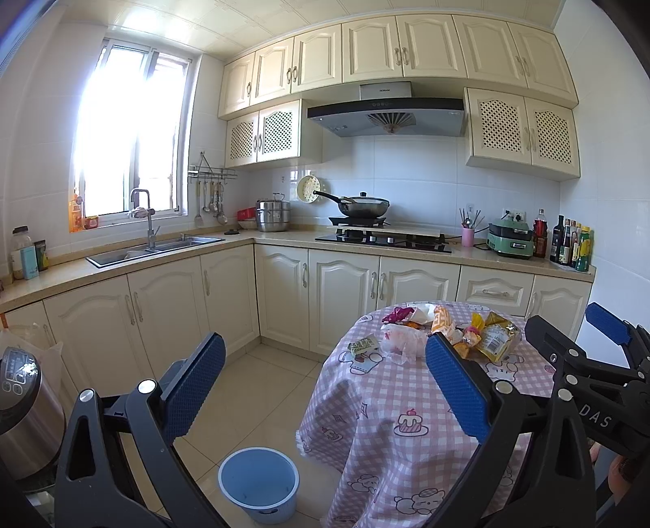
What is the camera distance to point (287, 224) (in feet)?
6.247

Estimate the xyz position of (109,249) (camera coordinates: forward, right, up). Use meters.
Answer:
(1.095, -1.292, 0.090)

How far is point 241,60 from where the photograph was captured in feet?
4.864

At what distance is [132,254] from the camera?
1.032m

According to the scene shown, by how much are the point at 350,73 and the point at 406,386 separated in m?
1.569

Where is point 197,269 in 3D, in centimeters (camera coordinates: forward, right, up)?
(116.2, -64.9, -2.3)

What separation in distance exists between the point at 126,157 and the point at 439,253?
199.0 cm

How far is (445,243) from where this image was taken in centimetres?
136.4

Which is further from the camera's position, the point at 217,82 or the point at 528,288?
the point at 217,82

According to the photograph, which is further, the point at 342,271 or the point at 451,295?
the point at 342,271

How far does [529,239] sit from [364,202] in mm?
959

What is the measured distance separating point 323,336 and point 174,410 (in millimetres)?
1449

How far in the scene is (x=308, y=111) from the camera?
4.206 ft

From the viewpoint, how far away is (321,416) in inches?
19.06

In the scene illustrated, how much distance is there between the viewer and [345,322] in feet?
4.527

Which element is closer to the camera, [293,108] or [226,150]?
[293,108]

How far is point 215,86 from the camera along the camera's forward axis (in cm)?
157.8
